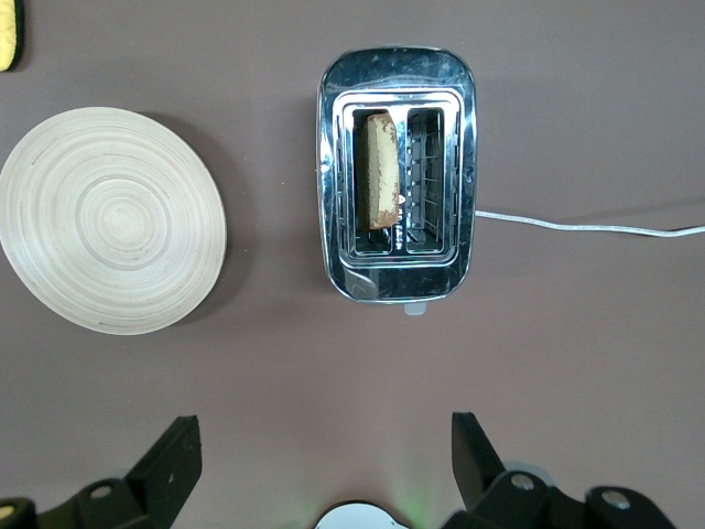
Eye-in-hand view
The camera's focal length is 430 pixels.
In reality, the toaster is 0.155 m wide.
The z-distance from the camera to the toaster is 0.438 m.
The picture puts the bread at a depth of 0.372 m.
